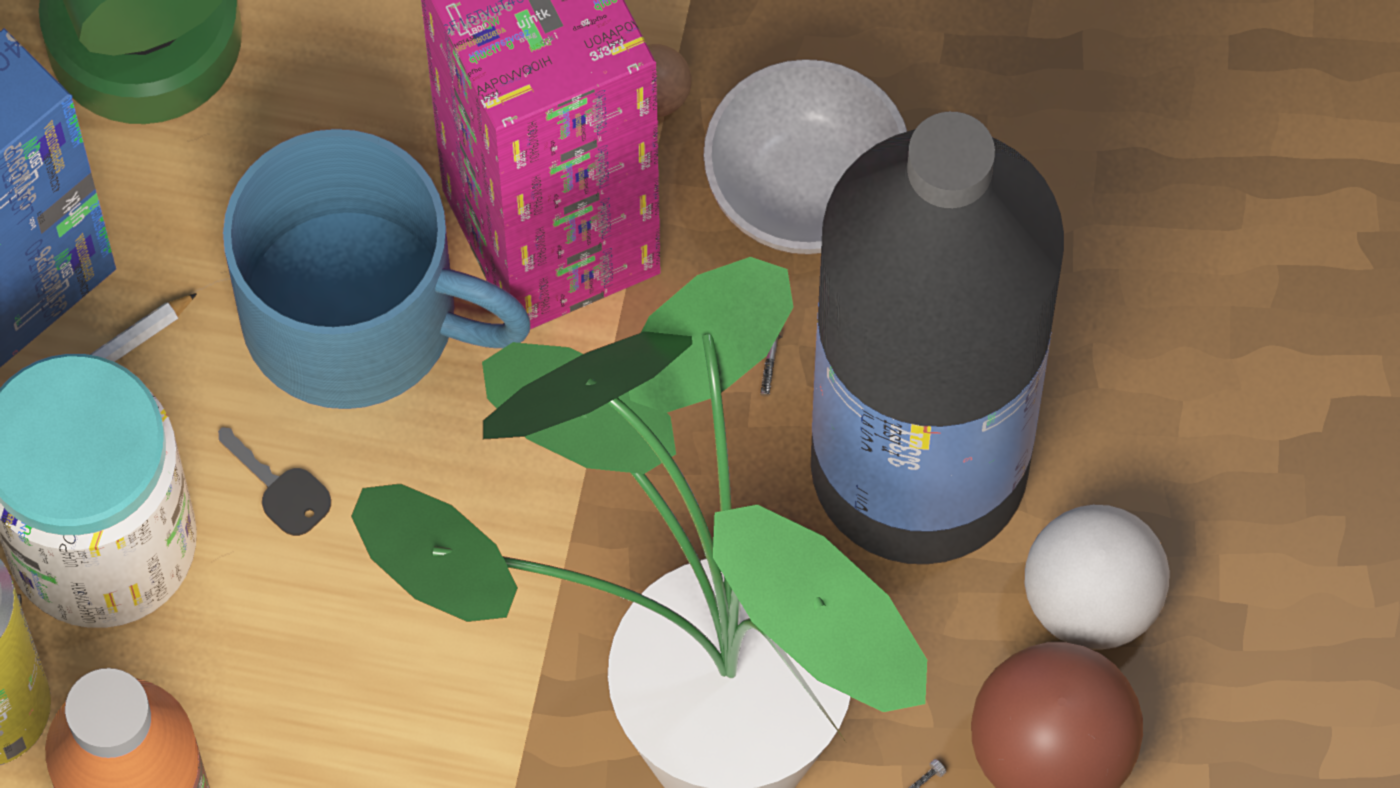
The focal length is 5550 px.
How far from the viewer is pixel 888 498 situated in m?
2.15

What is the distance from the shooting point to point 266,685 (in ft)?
7.19

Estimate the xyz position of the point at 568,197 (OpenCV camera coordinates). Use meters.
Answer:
(-0.051, -0.076, 2.140)

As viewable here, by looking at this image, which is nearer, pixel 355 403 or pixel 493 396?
pixel 493 396

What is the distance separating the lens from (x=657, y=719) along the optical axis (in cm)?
210.0

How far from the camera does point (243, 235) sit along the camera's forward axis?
7.250 ft

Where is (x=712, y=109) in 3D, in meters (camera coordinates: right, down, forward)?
(0.005, -0.117, 2.282)

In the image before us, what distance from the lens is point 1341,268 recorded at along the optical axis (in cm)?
225.7

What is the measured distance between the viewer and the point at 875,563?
221.1 cm

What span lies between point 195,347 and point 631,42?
27.7 cm

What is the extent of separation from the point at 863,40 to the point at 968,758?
1.025 ft

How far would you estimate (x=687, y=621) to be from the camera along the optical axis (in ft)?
6.75

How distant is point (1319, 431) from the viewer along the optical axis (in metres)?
2.23

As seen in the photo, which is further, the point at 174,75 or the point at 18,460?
the point at 174,75

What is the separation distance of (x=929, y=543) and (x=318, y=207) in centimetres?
28.7

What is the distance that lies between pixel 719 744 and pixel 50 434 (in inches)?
11.00

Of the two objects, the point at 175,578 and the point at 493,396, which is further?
the point at 175,578

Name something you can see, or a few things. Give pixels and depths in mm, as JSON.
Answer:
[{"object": "mug", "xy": [350, 271], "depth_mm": 2252}, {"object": "key", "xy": [283, 490], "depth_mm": 2219}]
